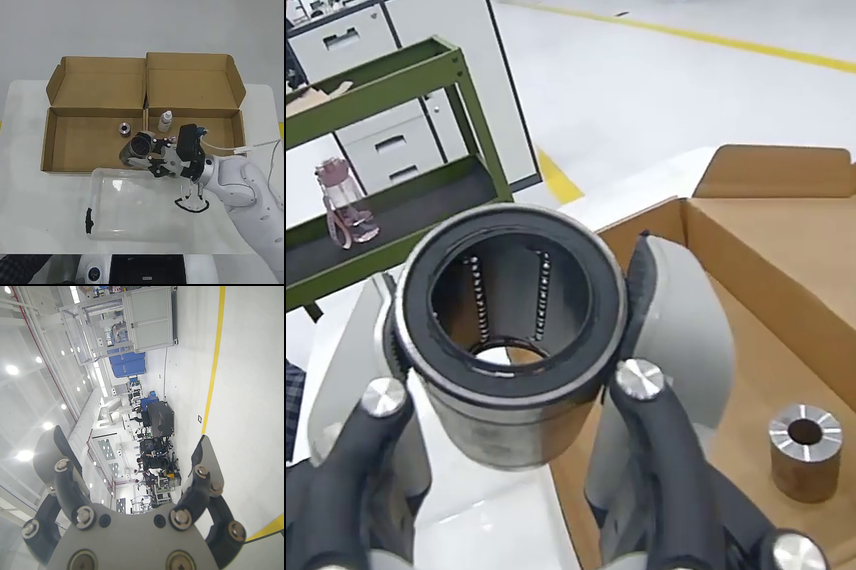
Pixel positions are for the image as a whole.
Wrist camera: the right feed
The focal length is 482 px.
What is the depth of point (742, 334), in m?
0.393
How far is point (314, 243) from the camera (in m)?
1.258
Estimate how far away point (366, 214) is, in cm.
118.8
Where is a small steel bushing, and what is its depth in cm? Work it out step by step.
Position in the image: (806, 451)
Edges: (770, 452), (841, 452)
Apparent size = 841 - 770 = 71 px
Actual size ≈ 3.7 cm
Distance from the camera = focal length × actual size / apparent size = 482 × 3.7 / 71 = 25.1 cm
